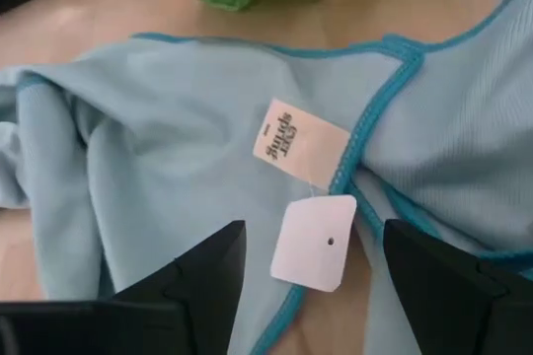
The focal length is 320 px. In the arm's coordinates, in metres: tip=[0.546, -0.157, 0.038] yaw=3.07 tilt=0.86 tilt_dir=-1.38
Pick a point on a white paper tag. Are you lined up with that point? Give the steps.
White paper tag: pixel (312, 243)
Where the gripper would land, going straight down: (323, 244)
Gap right in the image ≈ -0.005 m
Gap up in the image ≈ 0.002 m
Image right, in the arm's axes = (cos(yaw), sin(yaw)) = (cos(3.07), sin(3.07)) = (-0.997, 0.072)
Image up, in the arm's axes = (-sin(yaw), cos(yaw)) = (-0.072, -0.997)
Move = gap right * image right + gap up * image up = -0.005 * (-0.997, 0.072) + 0.002 * (-0.072, -0.997) = (0.005, -0.002) m
Target = tip + move = (0.546, -0.157) + (0.005, -0.002) = (0.551, -0.159) m
Length of the move = sqrt(0.005^2 + (-0.002)^2) = 0.005 m
Lined up (within 0.02 m)? 0.005 < 0.02, so yes
